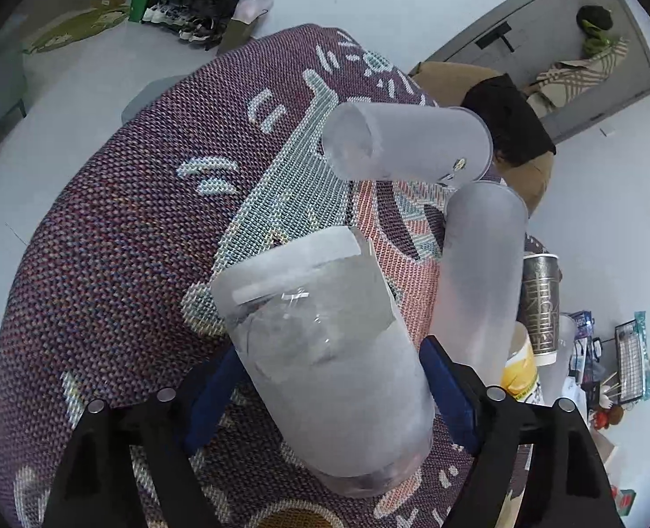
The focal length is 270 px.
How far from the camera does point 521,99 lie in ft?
1.897

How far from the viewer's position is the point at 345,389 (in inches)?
3.27

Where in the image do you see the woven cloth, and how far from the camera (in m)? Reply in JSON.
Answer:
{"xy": [110, 251], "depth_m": 0.090}

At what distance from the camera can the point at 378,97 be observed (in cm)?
23.6

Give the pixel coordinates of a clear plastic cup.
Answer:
(326, 361)

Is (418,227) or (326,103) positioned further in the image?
(418,227)

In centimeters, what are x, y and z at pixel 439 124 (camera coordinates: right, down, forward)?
(9.1, -11.2, 18.3)

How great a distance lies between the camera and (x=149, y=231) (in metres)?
0.104

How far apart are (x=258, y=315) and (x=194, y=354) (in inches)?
1.94

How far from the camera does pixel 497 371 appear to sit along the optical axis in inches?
6.07

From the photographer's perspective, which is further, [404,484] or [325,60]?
[325,60]

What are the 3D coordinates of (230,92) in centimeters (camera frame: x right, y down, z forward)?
(-6.2, -11.1, 14.4)

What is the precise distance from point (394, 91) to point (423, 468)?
1.178 feet

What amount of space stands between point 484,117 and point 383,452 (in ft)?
2.960

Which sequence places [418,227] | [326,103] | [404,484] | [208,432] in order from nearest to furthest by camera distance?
1. [208,432]
2. [404,484]
3. [326,103]
4. [418,227]

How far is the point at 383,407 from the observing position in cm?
8.5

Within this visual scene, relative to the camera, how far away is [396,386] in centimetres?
8.8

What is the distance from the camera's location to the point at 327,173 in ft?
0.614

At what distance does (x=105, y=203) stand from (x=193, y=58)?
62.23 inches
